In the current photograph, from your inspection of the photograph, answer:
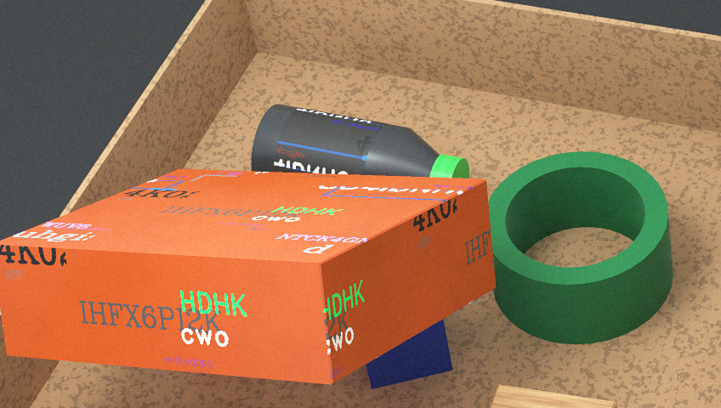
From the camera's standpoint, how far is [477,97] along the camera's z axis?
4.603ft

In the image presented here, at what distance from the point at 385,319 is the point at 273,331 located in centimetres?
5.9

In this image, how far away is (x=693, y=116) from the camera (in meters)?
1.349

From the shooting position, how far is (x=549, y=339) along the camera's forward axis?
125.5 cm

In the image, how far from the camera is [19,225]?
138.9 cm

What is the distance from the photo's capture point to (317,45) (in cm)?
143.7

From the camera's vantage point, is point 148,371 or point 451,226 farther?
point 148,371

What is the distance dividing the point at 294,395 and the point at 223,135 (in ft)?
0.722

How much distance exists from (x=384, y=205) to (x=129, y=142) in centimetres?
23.9

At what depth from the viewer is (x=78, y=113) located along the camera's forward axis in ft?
4.769

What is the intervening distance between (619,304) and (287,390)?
186 mm

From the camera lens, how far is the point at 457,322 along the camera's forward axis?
127.6 cm

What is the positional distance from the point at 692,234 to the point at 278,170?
0.784ft

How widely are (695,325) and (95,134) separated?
40.9cm

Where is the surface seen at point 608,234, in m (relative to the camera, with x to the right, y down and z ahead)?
(0.140, 0.017, 1.306)

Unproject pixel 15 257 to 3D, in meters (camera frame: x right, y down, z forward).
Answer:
(-0.170, 0.027, 1.140)

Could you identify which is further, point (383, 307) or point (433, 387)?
point (433, 387)

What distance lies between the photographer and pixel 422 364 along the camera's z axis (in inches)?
48.98

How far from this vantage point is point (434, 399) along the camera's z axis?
1.239 m

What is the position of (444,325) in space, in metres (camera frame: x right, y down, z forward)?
(0.044, 0.064, 1.226)
